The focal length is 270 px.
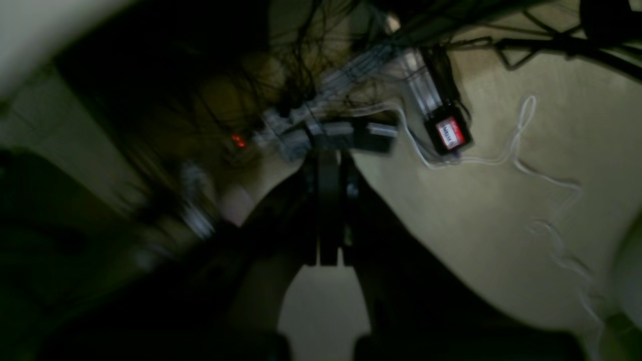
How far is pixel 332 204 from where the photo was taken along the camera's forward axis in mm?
93
